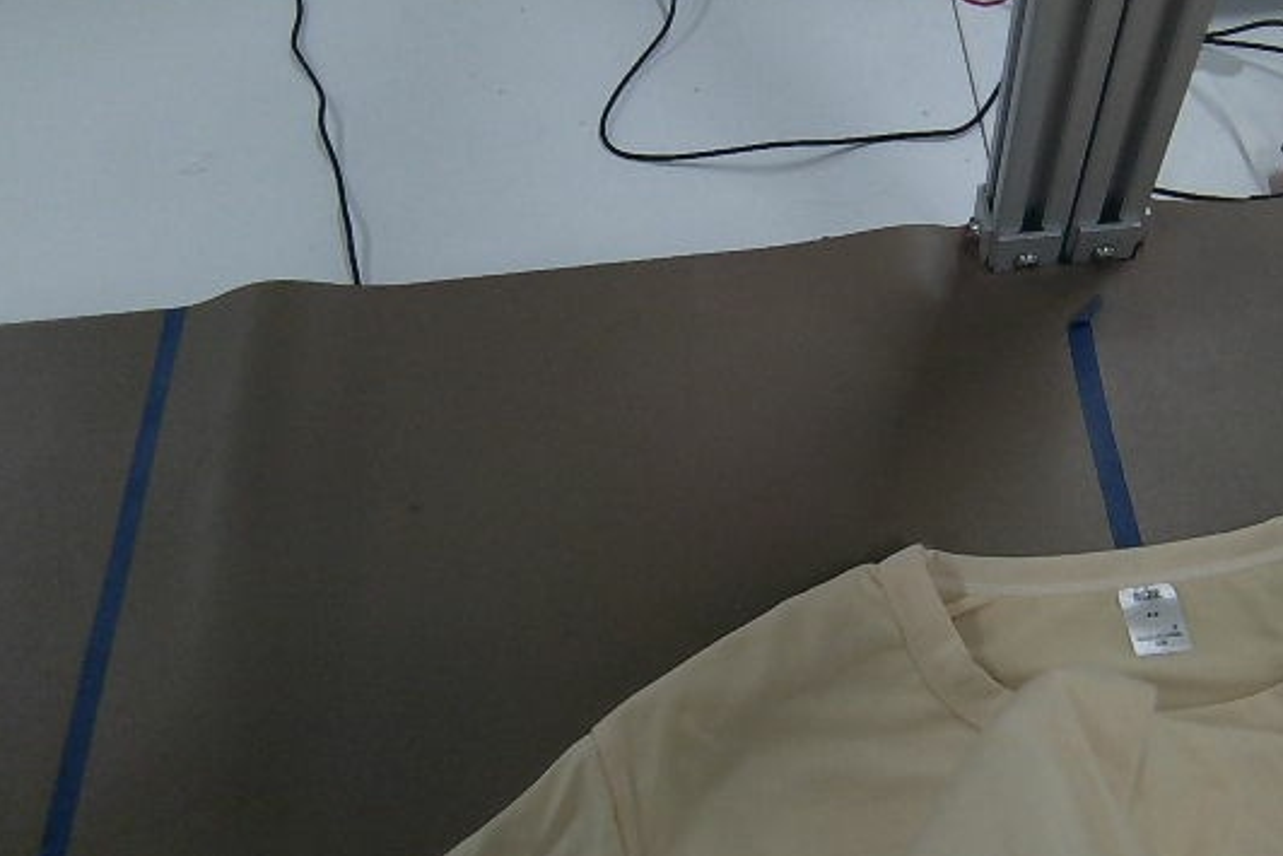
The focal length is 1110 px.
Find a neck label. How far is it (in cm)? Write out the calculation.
Location: (1149, 616)
Opposite edges: (1146, 587), (1164, 655)
Apparent size = sqrt((1164 - 1146)^2 + (655 - 587)^2) = 70 px
True size ≈ 2.5 cm
Depth = focal length * true size / apparent size = 1110 * 2.5 / 70 = 39.6 cm
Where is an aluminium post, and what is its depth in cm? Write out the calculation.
Location: (1076, 56)
Opposite edges: (1004, 62), (1185, 90)
Apparent size = sqrt((1185 - 1004)^2 + (90 - 62)^2) = 183 px
True size ≈ 6.6 cm
Depth = focal length * true size / apparent size = 1110 * 6.6 / 183 = 40.0 cm
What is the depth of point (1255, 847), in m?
0.36
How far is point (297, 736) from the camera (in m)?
0.41
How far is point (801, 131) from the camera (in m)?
0.68
